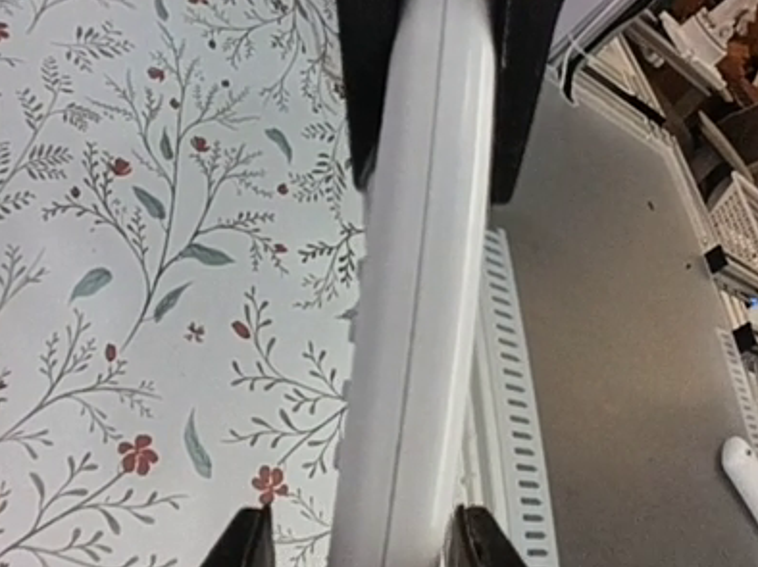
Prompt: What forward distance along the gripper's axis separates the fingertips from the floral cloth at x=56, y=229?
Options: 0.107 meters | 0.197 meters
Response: 0.197 meters

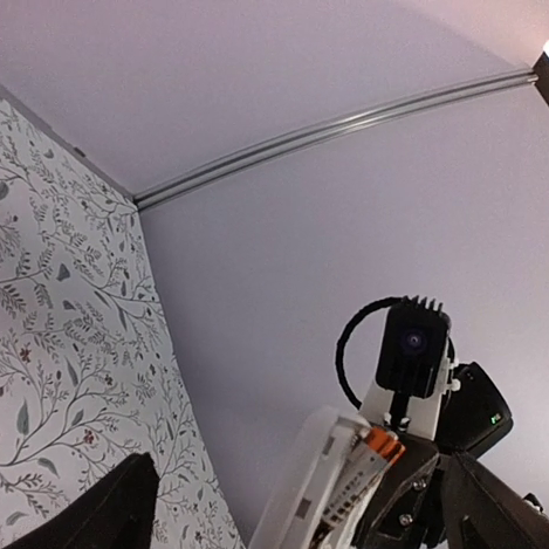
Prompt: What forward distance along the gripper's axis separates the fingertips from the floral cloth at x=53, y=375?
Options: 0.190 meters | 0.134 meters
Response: 0.190 meters

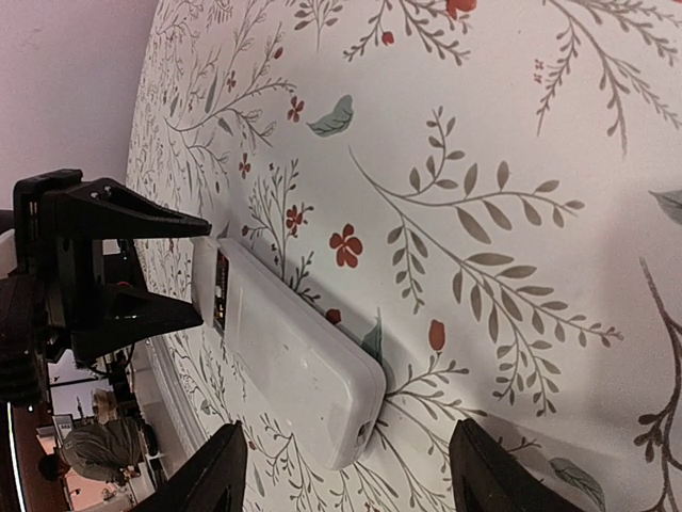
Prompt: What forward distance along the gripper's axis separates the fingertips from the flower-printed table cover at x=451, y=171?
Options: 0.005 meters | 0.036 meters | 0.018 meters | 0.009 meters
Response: 0.036 meters

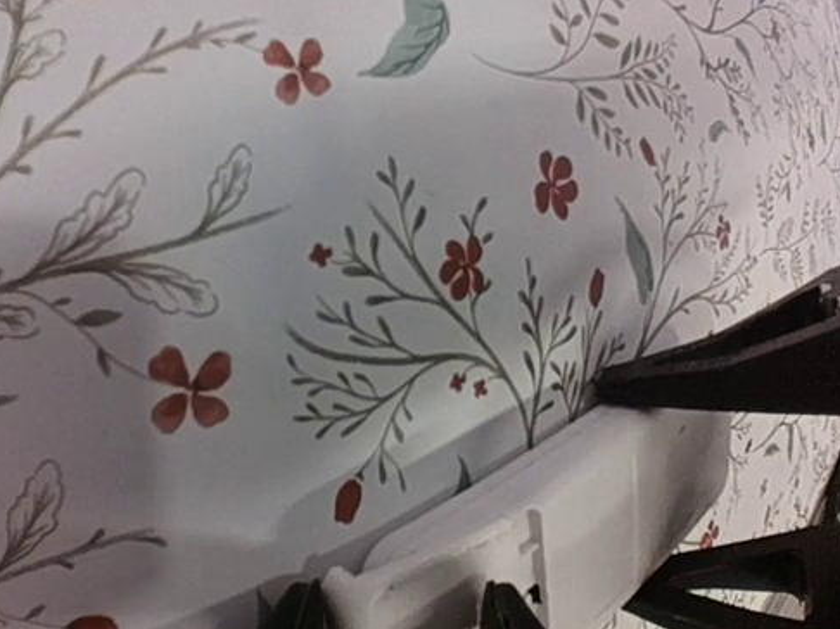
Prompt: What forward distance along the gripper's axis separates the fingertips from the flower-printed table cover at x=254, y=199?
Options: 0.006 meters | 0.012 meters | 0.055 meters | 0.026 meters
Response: 0.026 meters

